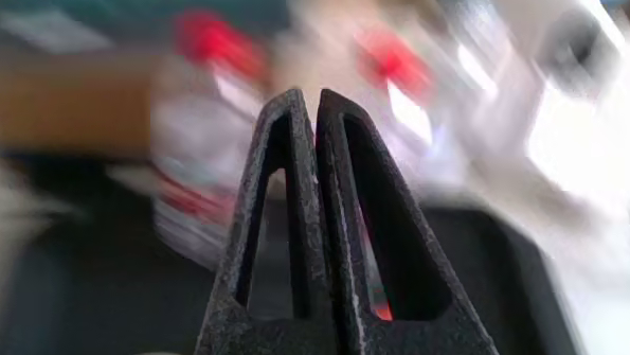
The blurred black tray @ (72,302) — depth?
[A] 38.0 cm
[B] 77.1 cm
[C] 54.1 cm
C
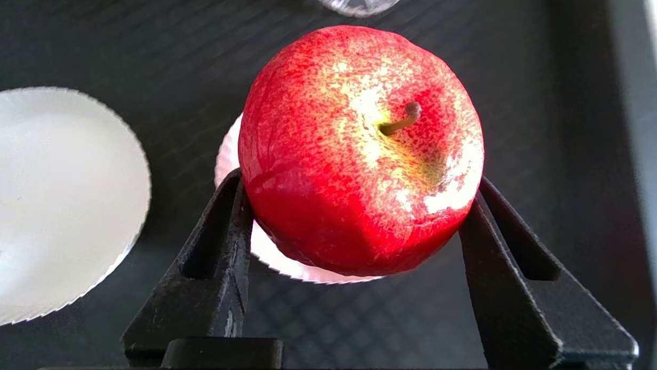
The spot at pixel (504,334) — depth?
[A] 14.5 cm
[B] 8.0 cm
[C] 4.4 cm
B
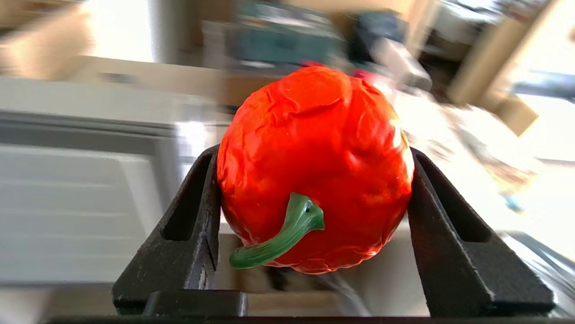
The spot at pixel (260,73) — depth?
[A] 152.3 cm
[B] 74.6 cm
B
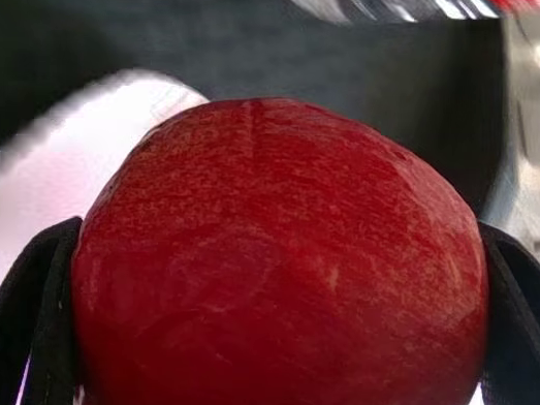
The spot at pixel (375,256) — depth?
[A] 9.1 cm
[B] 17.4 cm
A
